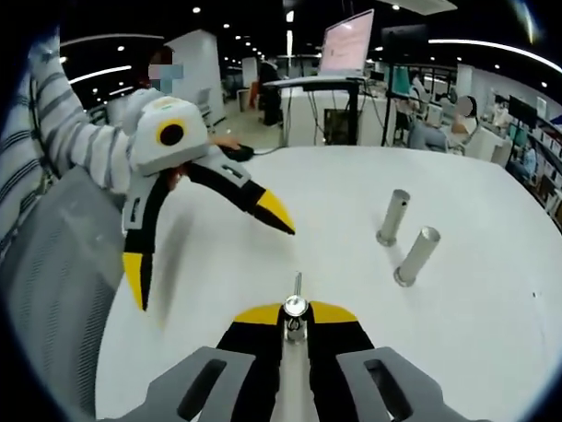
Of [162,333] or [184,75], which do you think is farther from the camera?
[184,75]

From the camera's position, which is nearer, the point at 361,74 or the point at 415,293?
the point at 415,293

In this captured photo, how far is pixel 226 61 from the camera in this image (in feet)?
12.818

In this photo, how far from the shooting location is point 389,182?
30.2 cm

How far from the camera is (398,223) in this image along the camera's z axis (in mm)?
179

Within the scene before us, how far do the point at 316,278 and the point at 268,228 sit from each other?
0.089m

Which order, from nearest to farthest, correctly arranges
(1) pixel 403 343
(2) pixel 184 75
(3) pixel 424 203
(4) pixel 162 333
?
(1) pixel 403 343 < (4) pixel 162 333 < (3) pixel 424 203 < (2) pixel 184 75

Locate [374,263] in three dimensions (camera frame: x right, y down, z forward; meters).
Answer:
(0.097, 0.054, 0.181)

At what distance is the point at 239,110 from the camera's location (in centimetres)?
471.1

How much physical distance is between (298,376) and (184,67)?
3.950 meters

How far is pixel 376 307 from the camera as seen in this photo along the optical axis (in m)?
0.143

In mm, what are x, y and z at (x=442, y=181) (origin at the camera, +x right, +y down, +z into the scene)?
(336, -64, 302)

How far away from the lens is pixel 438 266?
161mm

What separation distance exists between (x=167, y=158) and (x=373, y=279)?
0.743 feet

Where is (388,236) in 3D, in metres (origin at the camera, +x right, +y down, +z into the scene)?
(0.119, 0.028, 0.192)

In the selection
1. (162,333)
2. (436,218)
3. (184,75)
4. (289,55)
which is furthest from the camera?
(289,55)

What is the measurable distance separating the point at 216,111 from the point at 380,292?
4543 millimetres

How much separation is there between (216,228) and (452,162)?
2.005 feet

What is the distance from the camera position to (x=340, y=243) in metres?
0.207

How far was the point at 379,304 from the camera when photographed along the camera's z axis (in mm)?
144

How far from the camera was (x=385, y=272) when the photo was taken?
6.71 inches

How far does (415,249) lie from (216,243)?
0.688ft

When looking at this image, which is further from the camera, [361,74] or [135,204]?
[361,74]
